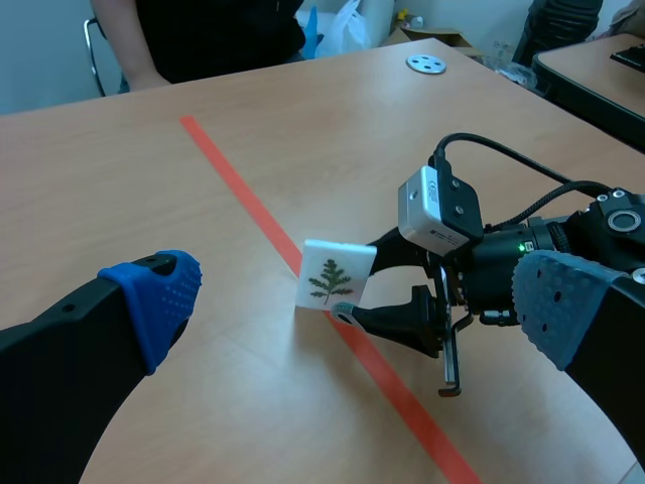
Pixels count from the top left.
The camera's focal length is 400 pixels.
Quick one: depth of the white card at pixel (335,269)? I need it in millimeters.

309 millimeters

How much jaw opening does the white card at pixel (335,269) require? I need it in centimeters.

5.2 centimeters

